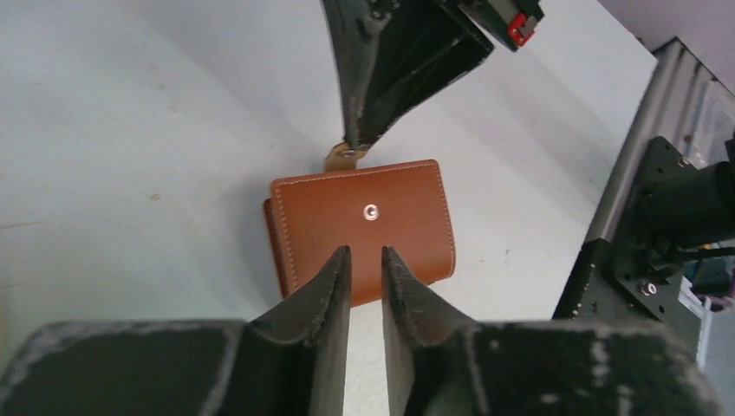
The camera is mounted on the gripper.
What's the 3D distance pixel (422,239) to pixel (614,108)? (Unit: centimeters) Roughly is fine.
I'd say 31cm.
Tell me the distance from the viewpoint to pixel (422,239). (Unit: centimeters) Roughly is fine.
That's 22cm.
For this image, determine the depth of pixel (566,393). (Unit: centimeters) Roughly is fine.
Roughly 3cm.
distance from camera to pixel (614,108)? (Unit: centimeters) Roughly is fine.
Maybe 39cm.
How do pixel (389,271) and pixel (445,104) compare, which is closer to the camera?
Pixel (389,271) is nearer.
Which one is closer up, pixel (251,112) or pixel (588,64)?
That would be pixel (251,112).
